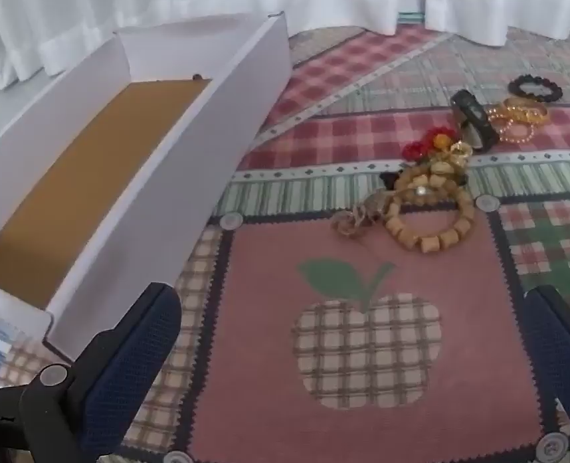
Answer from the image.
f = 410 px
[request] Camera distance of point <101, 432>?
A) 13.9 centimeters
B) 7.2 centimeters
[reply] B) 7.2 centimeters
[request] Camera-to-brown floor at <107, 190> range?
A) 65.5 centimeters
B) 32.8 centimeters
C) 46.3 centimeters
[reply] C) 46.3 centimeters
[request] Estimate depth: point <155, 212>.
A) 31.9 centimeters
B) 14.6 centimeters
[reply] A) 31.9 centimeters
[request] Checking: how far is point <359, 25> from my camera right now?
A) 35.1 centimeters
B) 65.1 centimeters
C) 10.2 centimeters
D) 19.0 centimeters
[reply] B) 65.1 centimeters
